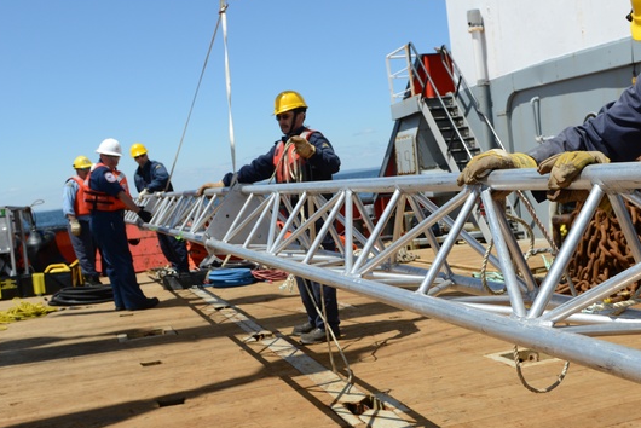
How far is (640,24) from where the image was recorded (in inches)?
103

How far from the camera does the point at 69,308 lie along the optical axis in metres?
11.3

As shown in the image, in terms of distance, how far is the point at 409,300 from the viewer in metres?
3.20

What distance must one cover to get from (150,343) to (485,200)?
18.7 feet

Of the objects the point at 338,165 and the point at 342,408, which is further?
the point at 338,165

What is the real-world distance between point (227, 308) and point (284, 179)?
297 centimetres

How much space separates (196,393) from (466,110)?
9.45 meters

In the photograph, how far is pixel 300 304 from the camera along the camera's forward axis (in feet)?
32.2

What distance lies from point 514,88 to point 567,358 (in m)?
11.0

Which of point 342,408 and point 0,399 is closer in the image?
point 342,408

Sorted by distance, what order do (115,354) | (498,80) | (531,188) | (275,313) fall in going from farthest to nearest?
1. (498,80)
2. (275,313)
3. (115,354)
4. (531,188)

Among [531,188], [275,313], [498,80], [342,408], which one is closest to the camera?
[531,188]

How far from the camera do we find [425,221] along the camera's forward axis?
3.71 metres

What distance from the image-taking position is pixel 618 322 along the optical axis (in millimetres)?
2524

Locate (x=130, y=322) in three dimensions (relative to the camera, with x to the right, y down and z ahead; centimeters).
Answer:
(-204, 117, 964)

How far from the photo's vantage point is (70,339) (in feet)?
29.3

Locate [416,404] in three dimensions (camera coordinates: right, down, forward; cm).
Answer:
(60, 118, 532)

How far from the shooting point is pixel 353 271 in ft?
13.3

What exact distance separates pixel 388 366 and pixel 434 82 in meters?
9.70

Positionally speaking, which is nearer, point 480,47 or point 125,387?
point 125,387

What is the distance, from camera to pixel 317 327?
7589 millimetres

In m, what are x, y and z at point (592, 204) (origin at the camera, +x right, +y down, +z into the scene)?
(0.78, -0.03, 2.43)

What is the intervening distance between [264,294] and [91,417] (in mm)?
5325
